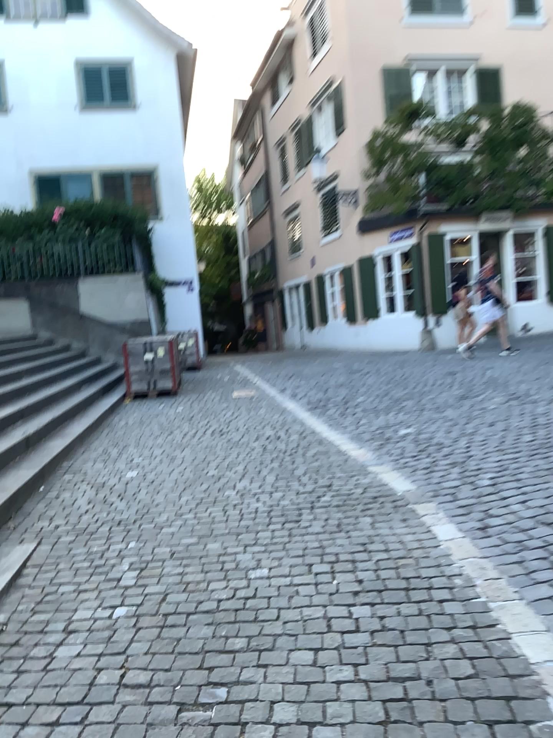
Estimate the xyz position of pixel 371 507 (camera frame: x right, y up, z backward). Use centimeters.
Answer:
(60, -91, -382)

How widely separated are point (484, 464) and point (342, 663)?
2532mm

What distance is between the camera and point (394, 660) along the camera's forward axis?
7.28 feet

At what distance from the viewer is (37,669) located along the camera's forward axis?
232 centimetres

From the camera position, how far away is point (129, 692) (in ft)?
7.05

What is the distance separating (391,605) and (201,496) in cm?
194

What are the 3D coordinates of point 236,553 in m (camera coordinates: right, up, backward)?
(-0.21, -1.01, -3.24)

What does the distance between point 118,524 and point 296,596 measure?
1.51m

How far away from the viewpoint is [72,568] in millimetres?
3203

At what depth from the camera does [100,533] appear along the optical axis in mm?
3666

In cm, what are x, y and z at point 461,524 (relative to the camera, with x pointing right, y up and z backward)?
(103, -91, -342)

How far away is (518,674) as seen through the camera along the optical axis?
81.7 inches

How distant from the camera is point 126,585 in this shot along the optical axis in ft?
9.69

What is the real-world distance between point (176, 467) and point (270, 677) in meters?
2.92

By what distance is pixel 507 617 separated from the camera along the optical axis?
2445mm

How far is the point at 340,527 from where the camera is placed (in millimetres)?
3521
